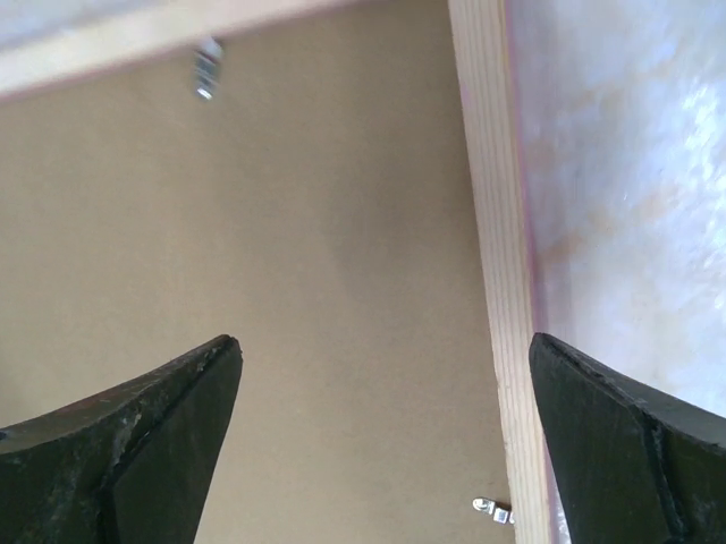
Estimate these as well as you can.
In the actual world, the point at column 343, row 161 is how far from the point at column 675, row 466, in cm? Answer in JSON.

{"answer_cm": 14.6}

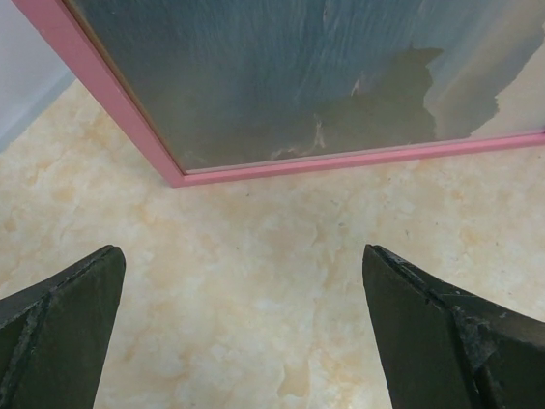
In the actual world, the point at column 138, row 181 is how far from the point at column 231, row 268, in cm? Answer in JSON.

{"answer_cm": 15.8}

